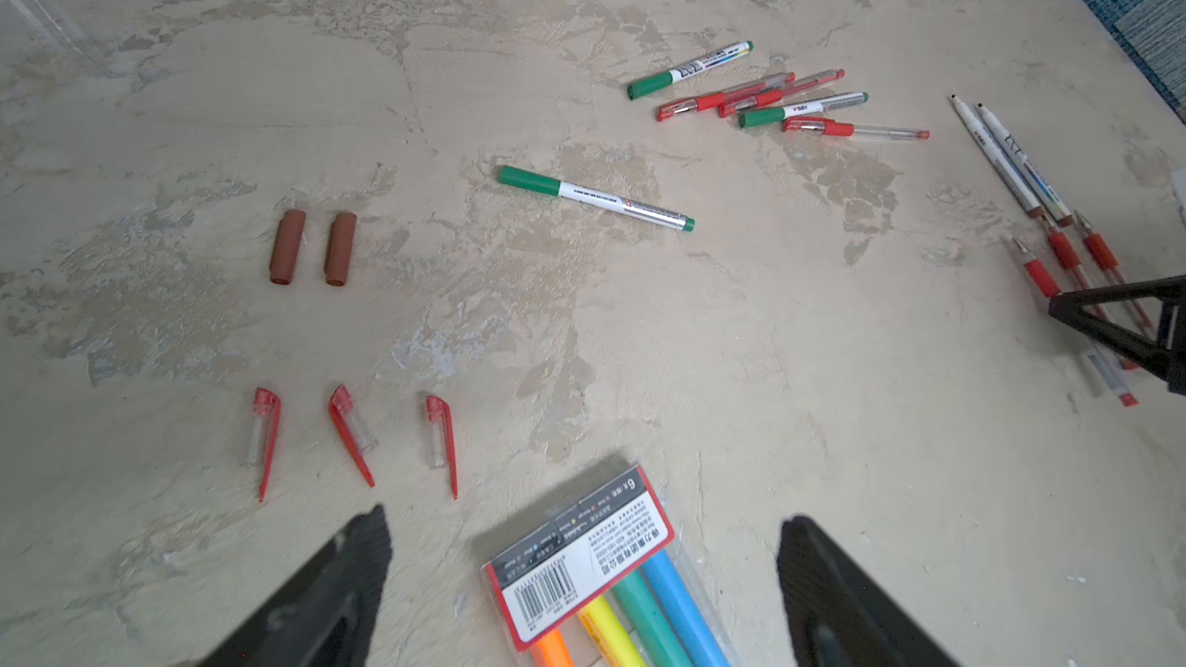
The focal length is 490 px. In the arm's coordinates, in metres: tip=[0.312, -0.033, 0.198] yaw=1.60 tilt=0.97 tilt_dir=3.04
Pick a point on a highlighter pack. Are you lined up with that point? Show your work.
Highlighter pack: at (617, 637)
Going straight down, the gripper lands at: (516, 545)
Offset right in the image ≈ 0.051 m
Offset up in the image ≈ -0.038 m
Image right, in the arm's axes = (cos(yaw), sin(yaw)) = (cos(1.60), sin(1.60)) = (-0.029, 1.000)
Image up, in the arm's axes = (-sin(yaw), cos(yaw)) = (-1.000, -0.029)
Move = offset right × image right + offset up × image up = 0.051 × (-0.029, 1.000) + (-0.038) × (-1.000, -0.029) = (0.037, 0.052) m
Target = tip + move = (0.312, -0.033) + (0.037, 0.052) = (0.349, 0.019) m
Length of the move = √(0.037² + 0.052²) = 0.064 m
Lined up (within 0.02 m)? 0.064 ≥ 0.02, so no
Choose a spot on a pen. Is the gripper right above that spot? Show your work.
Pen: at (520, 179)
Going straight down, the gripper lands at: (516, 545)
Offset right in the image ≈ -0.008 m
Offset up in the image ≈ 0.207 m
Image right, in the arm's axes = (cos(yaw), sin(yaw)) = (cos(1.60), sin(1.60)) = (-0.029, 1.000)
Image up, in the arm's axes = (-sin(yaw), cos(yaw)) = (-1.000, -0.029)
Move = offset right × image right + offset up × image up = -0.008 × (-0.029, 1.000) + 0.207 × (-1.000, -0.029) = (-0.207, -0.014) m
Target = tip + move = (0.312, -0.033) + (-0.207, -0.014) = (0.105, -0.047) m
Length of the move = √((-0.207)² + (-0.014)²) = 0.207 m
Lined up (within 0.02 m)? 0.207 ≥ 0.02, so no
